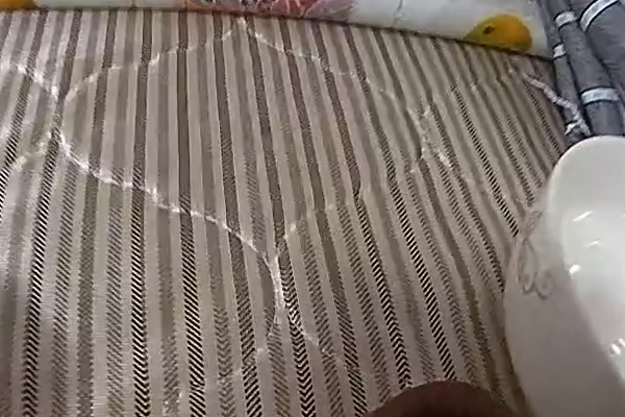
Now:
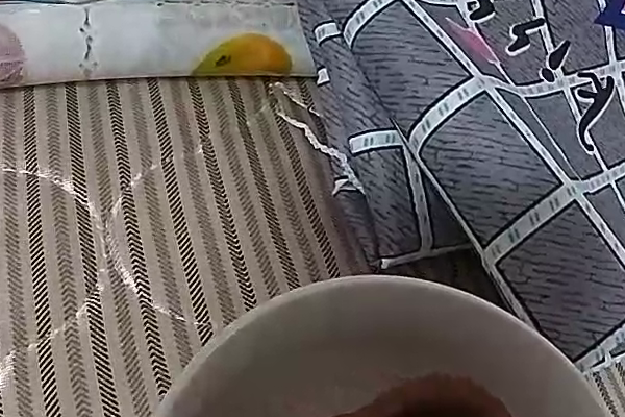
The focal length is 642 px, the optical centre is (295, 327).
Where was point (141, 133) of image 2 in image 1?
[434, 70]
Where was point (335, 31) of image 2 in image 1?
[573, 18]
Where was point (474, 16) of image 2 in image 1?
out of view
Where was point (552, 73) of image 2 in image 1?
out of view
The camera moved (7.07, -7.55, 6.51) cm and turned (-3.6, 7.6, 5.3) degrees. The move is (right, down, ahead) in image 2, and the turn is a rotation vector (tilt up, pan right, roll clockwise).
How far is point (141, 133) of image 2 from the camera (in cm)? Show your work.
Match in image 1: (434, 70)
Lens distortion: too large to triangulate
Estimated depth ≈ 21.6 cm
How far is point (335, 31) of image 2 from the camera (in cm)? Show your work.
Match in image 1: (573, 18)
Lens distortion: too large to triangulate
Estimated depth ≈ 20.4 cm
